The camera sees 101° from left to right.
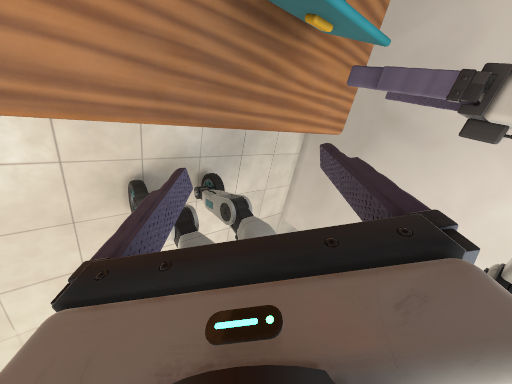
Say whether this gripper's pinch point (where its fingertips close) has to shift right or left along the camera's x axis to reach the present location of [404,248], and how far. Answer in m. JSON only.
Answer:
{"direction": "right", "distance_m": 0.047}

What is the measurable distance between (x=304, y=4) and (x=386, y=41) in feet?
0.349

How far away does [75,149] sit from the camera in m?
0.859

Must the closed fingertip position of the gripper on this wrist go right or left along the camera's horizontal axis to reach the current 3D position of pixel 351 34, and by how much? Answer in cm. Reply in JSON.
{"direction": "right", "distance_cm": 11.2}

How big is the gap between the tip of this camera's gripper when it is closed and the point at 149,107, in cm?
13.4

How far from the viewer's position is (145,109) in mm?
228

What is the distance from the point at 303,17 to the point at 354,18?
3.29 inches

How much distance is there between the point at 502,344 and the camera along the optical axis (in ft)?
0.132

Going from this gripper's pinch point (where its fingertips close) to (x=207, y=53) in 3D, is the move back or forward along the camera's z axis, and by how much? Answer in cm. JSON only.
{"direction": "forward", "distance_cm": 3.3}

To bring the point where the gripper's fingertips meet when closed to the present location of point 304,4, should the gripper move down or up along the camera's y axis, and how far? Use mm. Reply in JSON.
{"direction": "up", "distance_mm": 148}

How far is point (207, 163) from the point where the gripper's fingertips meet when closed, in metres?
1.115

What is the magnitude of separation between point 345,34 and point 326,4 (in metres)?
0.104

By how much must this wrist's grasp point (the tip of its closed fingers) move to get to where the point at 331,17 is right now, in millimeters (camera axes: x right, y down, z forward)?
(75, -144, -3)

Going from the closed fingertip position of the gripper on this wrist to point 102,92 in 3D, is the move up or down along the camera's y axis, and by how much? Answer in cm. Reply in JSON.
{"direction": "up", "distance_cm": 7.0}

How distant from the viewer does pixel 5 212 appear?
81.5 centimetres

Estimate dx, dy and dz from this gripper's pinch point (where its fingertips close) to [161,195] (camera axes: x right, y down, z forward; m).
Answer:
(-0.068, 0.027, -0.051)

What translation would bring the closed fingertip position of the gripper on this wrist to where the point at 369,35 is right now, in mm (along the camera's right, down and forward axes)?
(119, -137, 11)

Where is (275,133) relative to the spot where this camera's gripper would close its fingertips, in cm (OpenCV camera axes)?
(14.2, -39.4, 130.1)

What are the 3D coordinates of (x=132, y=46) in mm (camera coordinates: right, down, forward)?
(-116, -136, 198)

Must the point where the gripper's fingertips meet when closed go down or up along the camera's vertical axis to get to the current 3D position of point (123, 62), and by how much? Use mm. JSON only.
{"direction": "up", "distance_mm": 98}
